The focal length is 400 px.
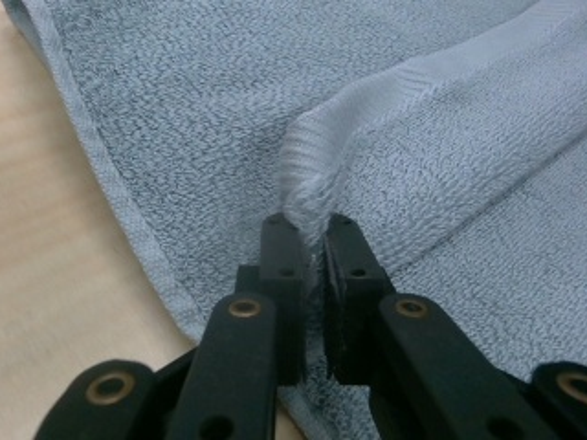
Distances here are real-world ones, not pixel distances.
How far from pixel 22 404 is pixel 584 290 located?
0.171 m

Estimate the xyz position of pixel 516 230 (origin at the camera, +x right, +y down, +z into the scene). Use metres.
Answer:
(0.081, 0.004, 0.150)

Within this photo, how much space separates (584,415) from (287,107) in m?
0.117

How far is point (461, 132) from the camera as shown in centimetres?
16.5

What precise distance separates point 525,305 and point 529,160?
74mm

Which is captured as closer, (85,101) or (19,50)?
(85,101)

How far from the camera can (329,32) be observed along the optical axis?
7.13 inches

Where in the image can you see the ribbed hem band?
[393,101]

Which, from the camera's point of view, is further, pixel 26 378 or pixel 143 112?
pixel 143 112

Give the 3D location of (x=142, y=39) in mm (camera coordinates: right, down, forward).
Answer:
(-52, -62, 133)

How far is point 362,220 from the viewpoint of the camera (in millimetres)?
115

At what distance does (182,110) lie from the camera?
12.2 centimetres

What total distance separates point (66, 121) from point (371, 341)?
0.334 ft

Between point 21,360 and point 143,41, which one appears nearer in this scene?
point 21,360

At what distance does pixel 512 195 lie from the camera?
164 millimetres

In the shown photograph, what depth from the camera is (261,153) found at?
123 millimetres

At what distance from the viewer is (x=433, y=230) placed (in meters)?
0.126

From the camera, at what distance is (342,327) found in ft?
0.254
